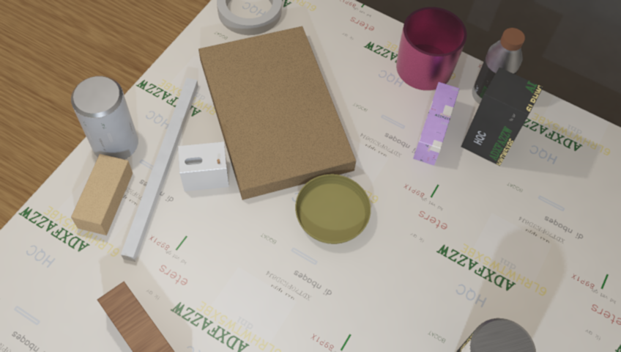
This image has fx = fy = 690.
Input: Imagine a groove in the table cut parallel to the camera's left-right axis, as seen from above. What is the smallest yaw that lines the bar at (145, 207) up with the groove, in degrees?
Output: 78 degrees.
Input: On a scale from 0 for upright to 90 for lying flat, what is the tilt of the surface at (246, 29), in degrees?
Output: 0 degrees.
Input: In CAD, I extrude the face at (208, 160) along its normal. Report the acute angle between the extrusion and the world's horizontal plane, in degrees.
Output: 90 degrees.
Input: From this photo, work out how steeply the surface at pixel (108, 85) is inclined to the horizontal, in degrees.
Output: 0 degrees.
